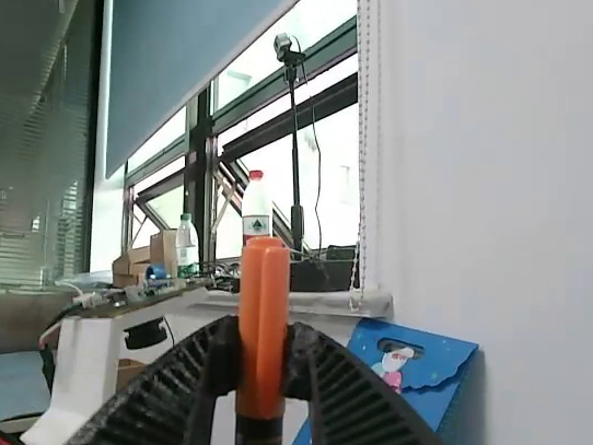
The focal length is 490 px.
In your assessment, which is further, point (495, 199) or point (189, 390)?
point (495, 199)

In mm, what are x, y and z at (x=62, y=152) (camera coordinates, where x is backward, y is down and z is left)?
(-2817, -396, 1323)

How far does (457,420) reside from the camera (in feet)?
1.817

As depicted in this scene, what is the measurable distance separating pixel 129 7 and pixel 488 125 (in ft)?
6.993

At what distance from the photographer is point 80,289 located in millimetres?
2564

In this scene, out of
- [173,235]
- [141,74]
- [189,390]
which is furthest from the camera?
[141,74]

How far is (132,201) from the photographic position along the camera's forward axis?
2.916 metres

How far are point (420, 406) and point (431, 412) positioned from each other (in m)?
0.018

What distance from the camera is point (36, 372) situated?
64.93 inches

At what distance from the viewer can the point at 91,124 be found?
2913 millimetres

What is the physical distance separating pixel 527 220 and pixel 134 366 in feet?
3.852

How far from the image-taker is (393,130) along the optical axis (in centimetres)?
70.0

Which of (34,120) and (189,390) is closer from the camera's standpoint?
(189,390)

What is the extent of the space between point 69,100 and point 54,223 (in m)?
0.719

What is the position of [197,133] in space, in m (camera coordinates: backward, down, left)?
(-1.894, -0.338, 0.378)

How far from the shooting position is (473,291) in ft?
1.825

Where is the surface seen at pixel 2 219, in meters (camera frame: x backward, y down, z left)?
(-2.628, -0.017, 1.557)

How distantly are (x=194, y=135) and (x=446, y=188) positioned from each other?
1469 millimetres

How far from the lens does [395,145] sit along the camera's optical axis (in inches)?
27.23

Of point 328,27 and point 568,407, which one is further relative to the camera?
point 328,27

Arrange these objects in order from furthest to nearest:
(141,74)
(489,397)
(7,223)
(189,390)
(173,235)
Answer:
(7,223)
(141,74)
(173,235)
(489,397)
(189,390)

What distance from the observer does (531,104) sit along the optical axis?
52.6cm

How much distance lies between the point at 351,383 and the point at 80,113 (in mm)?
3135
